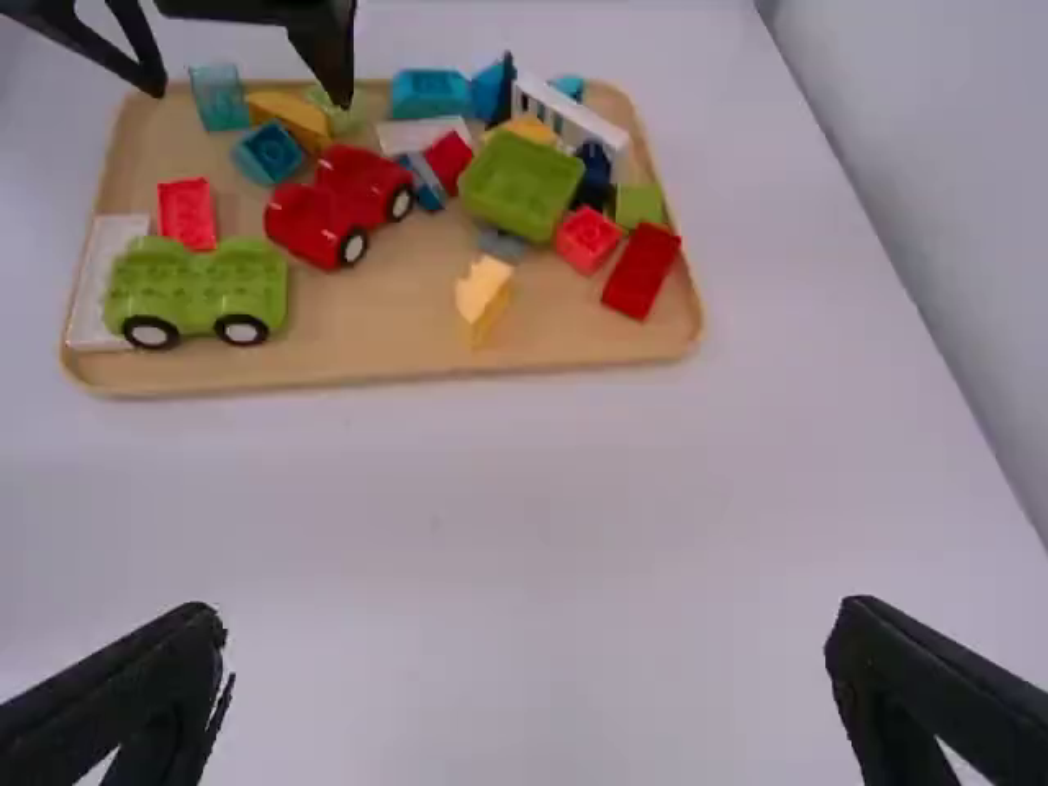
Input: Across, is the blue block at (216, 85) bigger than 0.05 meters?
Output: no
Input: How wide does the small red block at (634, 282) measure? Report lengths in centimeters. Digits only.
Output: 3.0
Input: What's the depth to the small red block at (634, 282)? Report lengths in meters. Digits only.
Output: 0.405
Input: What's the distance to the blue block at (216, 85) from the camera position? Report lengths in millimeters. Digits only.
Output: 450
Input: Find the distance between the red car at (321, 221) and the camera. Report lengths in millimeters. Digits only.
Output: 392
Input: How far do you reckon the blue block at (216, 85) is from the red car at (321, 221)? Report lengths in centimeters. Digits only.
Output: 15.8
